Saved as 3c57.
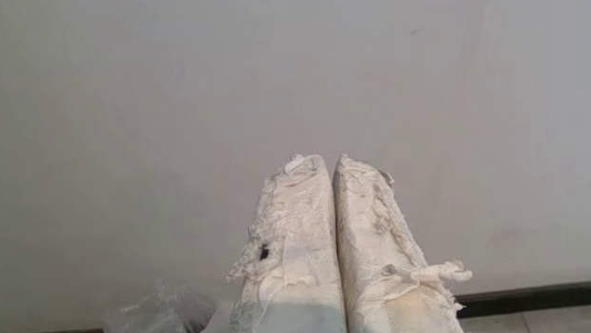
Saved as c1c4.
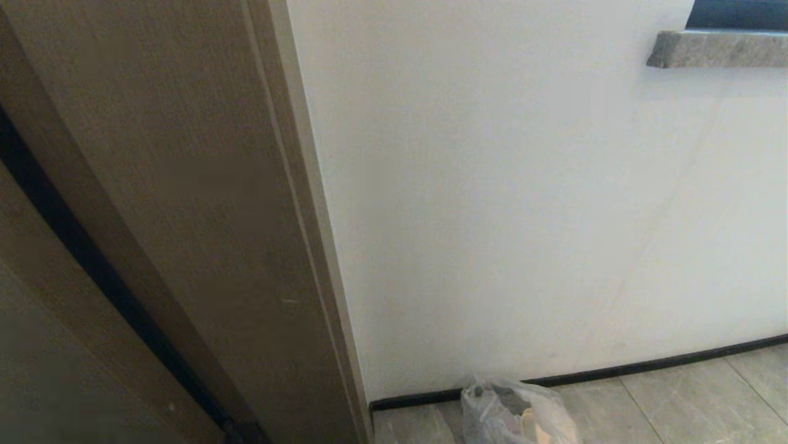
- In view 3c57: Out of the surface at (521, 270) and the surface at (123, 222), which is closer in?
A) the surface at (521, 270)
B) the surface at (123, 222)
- B)
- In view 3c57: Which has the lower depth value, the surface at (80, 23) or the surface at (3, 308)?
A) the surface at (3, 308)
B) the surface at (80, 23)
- B)
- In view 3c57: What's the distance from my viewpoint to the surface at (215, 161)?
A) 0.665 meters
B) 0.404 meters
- A)
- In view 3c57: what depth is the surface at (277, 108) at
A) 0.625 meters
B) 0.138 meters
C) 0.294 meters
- A)
